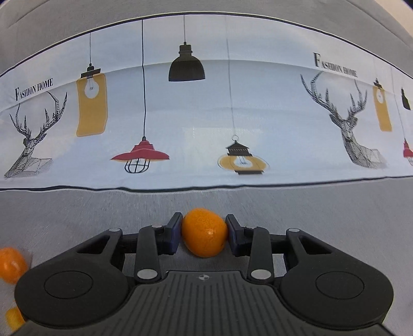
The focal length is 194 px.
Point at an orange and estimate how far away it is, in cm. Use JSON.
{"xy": [204, 232], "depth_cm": 11.5}
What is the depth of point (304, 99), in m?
0.283
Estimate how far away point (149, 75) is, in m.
0.264
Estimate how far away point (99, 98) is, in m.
0.268
